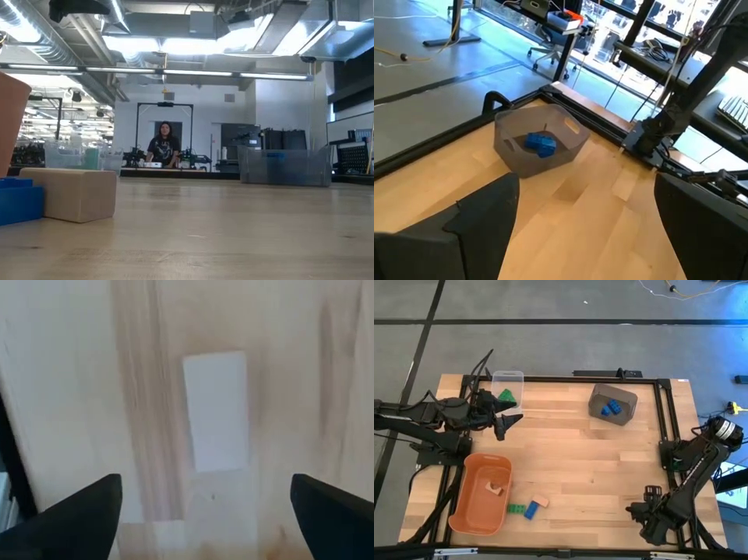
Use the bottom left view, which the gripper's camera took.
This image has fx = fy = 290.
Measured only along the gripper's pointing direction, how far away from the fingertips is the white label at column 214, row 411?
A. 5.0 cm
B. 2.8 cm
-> A.
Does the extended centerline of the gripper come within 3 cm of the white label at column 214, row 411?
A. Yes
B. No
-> A.
